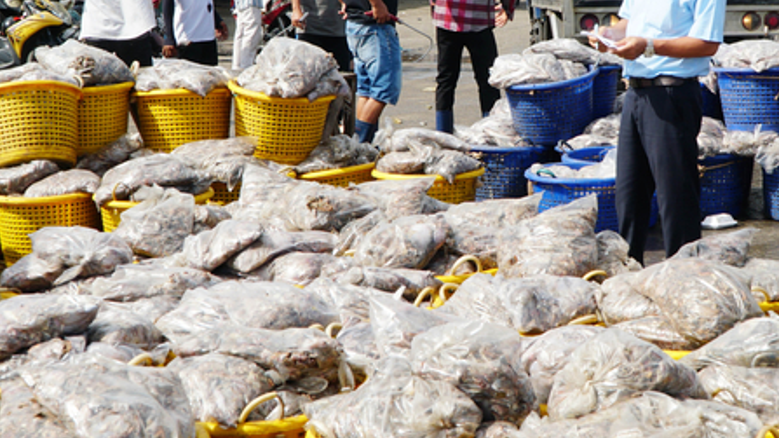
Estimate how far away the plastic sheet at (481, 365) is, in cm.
290.0
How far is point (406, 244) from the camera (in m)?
4.410
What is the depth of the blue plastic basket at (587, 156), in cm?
653.1
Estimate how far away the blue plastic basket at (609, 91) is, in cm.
739.1
